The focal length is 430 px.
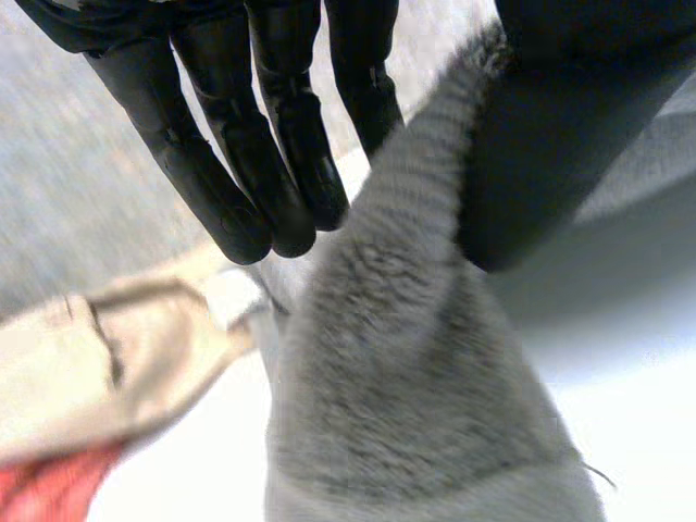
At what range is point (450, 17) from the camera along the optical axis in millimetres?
608

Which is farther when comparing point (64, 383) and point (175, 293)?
point (175, 293)

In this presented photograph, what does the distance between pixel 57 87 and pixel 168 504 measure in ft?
1.566

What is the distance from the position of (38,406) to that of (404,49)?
0.590 metres

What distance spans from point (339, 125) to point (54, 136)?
35.3cm

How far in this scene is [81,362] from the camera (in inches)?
9.68

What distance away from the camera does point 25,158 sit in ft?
1.599

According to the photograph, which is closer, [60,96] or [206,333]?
[206,333]

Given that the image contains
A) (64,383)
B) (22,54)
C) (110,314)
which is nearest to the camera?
(64,383)

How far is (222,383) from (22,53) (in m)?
0.447

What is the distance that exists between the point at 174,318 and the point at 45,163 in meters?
0.325

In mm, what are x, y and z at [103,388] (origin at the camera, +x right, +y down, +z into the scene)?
(-135, 68, 233)

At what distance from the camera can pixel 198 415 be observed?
260mm

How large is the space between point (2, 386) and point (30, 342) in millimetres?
37

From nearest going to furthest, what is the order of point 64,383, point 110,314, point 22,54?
point 64,383, point 110,314, point 22,54

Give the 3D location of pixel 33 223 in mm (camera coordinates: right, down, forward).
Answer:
(-381, -50, 510)

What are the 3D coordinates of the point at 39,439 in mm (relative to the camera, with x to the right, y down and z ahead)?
(-165, 94, 226)

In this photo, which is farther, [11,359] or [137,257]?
[137,257]

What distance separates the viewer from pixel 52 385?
23.9 centimetres

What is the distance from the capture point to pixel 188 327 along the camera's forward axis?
1.043ft

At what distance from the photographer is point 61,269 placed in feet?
1.758

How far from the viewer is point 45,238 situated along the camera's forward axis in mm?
519

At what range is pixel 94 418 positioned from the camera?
0.231m
